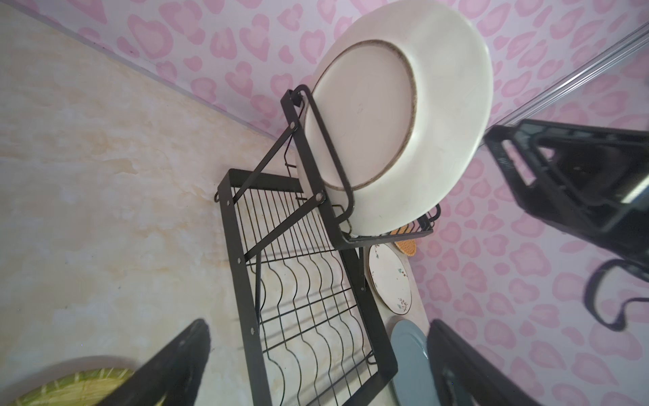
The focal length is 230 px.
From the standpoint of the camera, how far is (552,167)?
0.153 metres

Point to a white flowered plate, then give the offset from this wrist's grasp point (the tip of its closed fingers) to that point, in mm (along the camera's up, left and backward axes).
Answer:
[389, 277], offset (-160, -224, -588)

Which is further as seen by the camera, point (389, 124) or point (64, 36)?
point (64, 36)

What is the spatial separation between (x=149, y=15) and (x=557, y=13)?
871mm

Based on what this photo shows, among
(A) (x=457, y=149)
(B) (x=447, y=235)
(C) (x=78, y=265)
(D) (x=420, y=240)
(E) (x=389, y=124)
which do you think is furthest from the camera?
(D) (x=420, y=240)

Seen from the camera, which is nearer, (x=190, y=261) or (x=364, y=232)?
(x=364, y=232)

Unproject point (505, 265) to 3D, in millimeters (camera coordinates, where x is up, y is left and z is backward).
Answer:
(-172, -564, -671)

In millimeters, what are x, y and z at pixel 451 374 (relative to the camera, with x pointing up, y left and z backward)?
(-55, -47, -78)

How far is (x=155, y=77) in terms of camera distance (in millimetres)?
485

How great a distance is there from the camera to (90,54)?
1.343ft

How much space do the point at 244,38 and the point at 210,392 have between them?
0.583 m

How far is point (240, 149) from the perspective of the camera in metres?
0.537

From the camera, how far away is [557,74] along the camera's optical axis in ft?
2.100

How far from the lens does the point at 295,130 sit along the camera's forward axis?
27.2 centimetres

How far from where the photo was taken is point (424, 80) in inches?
7.11

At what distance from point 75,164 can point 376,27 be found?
42.5 cm

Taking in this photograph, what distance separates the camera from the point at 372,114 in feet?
0.701

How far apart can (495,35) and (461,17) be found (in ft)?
1.789
